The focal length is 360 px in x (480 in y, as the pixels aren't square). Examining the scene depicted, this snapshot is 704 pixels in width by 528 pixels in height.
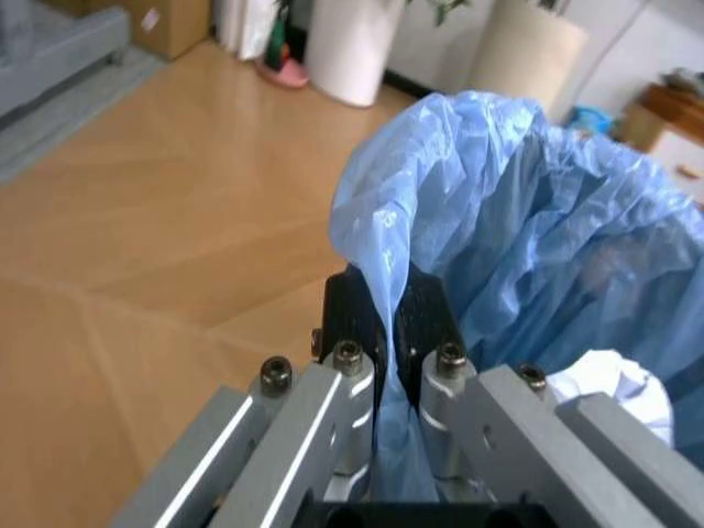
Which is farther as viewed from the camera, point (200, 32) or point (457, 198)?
point (200, 32)

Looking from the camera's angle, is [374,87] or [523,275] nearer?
[523,275]

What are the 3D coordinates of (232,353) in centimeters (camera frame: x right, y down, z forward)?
(-18.9, 10.7, 57.8)

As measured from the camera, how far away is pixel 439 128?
5.87 inches

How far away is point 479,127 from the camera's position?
0.529 feet

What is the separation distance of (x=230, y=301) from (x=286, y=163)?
0.463 metres

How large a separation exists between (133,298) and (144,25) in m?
0.855

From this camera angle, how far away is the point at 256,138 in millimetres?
1050

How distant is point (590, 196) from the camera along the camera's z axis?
18.1 cm

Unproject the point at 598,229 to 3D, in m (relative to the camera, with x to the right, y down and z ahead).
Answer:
(0.127, -0.014, 0.182)

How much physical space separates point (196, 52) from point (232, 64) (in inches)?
5.03

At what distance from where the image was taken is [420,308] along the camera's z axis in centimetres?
10.6

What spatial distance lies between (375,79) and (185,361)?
125.0 centimetres

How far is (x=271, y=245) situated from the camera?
2.532 ft

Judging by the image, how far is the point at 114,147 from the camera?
2.622ft

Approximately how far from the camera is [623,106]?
2.025 metres

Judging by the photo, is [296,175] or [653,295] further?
[296,175]
